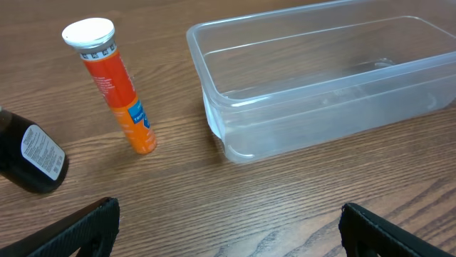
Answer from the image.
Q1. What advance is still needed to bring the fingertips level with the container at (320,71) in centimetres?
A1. To be level with the container at (320,71), the gripper must still advance 27.9 centimetres.

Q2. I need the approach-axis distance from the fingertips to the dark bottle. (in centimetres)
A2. To be level with the dark bottle, the gripper must still advance 9.9 centimetres.

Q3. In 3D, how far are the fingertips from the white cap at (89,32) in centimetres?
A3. The white cap at (89,32) sits 15.3 centimetres from the gripper's fingertips.

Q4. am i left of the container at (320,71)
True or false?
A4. True

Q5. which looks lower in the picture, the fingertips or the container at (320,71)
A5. In the picture, the fingertips appear lower than the container at (320,71).

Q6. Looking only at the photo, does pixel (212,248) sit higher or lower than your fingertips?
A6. In the photo, pixel (212,248) appears lower than the fingertips.

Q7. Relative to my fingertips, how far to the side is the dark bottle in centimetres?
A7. I need to move sideways to line up with the dark bottle, and the move is 17.3 centimetres to the left.

